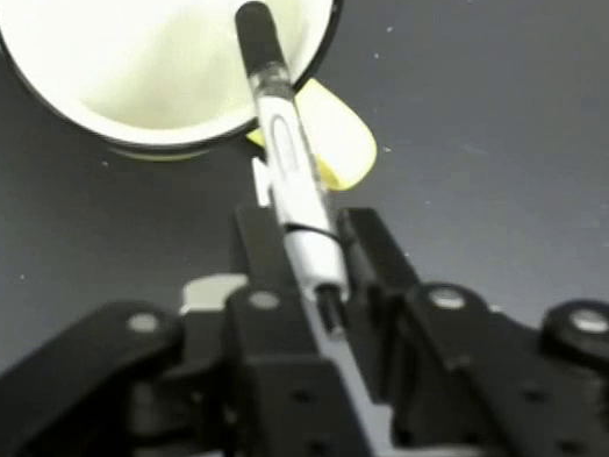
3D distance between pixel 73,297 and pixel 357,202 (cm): 11
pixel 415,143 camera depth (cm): 32
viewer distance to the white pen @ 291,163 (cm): 17
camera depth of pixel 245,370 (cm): 11
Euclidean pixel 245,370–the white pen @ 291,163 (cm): 7
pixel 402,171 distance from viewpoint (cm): 32
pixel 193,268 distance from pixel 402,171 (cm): 8
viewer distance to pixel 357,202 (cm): 31
